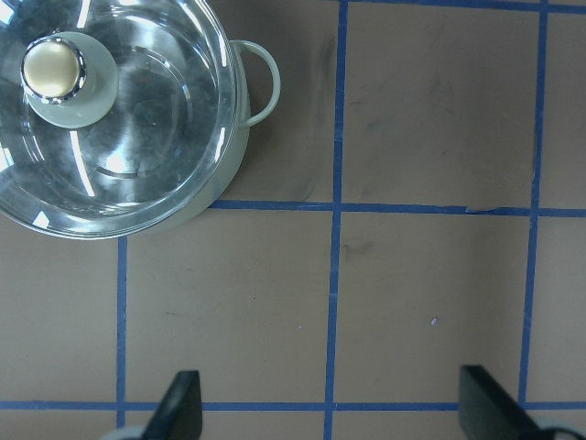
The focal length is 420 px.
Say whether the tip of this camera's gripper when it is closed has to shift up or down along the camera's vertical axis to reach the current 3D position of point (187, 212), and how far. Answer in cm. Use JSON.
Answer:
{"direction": "up", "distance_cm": 6.5}

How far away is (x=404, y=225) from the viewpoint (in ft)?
1.63

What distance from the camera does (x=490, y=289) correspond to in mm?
507

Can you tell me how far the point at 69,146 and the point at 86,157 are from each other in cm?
1.8

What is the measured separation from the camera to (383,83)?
19.10 inches

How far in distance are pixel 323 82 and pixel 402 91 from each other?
9.1cm

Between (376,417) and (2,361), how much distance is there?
1.452 feet

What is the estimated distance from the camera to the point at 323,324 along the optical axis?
499 mm

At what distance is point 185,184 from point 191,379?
23.9cm

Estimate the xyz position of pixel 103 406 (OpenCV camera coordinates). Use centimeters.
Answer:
(-22.9, 22.1, 49.3)

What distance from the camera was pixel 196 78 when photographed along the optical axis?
1.315ft

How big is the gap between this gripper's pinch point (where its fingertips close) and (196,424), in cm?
5.0

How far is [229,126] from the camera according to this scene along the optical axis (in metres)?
0.35

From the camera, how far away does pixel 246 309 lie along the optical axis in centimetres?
49.4

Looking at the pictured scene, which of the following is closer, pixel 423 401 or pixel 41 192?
pixel 41 192

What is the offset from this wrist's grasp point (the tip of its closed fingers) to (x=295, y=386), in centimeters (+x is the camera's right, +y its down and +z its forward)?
(-1.5, 14.1, 34.3)

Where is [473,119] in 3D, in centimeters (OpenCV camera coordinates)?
(20.4, -11.4, 49.3)

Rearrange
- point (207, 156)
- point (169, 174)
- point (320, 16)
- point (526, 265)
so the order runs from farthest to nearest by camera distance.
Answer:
point (526, 265) → point (320, 16) → point (169, 174) → point (207, 156)

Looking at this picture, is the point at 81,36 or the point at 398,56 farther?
the point at 398,56

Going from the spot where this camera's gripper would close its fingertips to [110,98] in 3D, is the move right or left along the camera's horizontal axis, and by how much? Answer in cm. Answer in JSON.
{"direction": "left", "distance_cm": 14.8}

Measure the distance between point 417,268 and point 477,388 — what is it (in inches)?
14.95

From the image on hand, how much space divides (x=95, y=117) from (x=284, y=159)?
0.22 metres

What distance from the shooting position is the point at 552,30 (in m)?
0.49

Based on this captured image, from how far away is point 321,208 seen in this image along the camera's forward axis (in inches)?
19.33

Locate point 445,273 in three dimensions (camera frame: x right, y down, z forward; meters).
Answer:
(0.175, 0.067, 0.503)

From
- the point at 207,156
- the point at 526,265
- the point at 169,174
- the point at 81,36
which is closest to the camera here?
the point at 81,36

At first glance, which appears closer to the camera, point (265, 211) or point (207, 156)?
point (207, 156)
